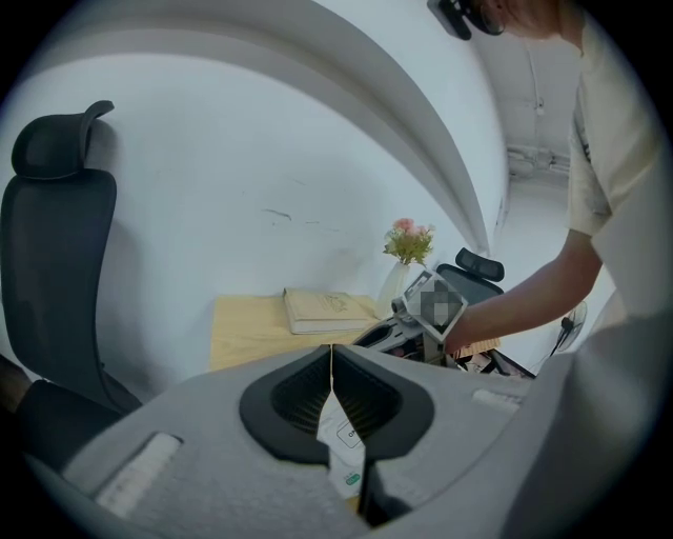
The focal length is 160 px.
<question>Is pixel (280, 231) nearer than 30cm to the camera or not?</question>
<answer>No.</answer>
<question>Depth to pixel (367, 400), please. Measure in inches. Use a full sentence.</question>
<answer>The camera sees pixel (367, 400) at a depth of 2.5in.</answer>
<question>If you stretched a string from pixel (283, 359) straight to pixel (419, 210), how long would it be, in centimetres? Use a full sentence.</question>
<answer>Pixel (283, 359) and pixel (419, 210) sit about 87.3cm from each other.</answer>
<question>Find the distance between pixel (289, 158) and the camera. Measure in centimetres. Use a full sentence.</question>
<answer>Looking through the camera, pixel (289, 158) is about 36.1cm away.</answer>
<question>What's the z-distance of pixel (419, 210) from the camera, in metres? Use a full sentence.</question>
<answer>Measured from the camera, pixel (419, 210) is 0.738m away.</answer>
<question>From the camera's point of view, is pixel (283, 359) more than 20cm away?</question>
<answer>No.</answer>
